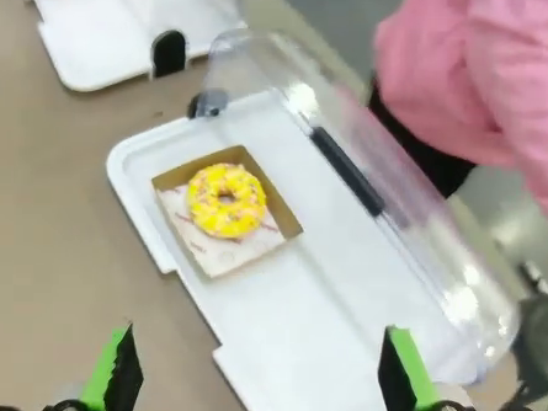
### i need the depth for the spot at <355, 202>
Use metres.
0.59 metres.

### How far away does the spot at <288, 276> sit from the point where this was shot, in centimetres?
51 centimetres.

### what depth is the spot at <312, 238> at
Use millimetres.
545 millimetres.

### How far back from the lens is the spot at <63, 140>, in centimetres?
54 centimetres.

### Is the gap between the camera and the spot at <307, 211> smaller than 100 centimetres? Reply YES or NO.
YES.

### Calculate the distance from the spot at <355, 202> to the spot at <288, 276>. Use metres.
0.15 metres.

